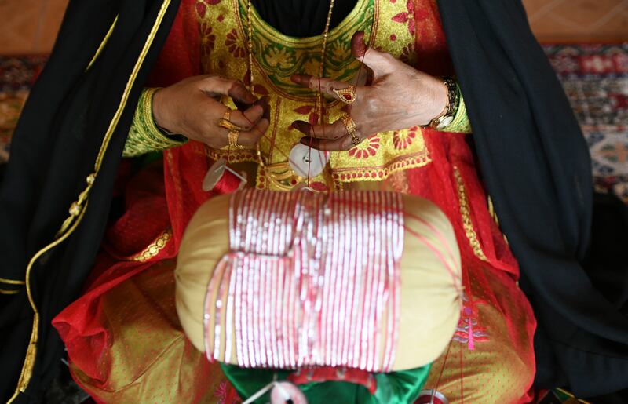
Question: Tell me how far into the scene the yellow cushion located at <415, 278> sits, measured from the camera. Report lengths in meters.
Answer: Roughly 0.941 meters from the viewpoint.

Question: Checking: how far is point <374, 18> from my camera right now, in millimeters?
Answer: Roughly 1344 millimeters.

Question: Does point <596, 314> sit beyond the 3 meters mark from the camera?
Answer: No

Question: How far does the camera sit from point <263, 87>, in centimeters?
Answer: I'd estimate 140.2 centimeters.

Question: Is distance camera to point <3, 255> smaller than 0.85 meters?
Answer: No

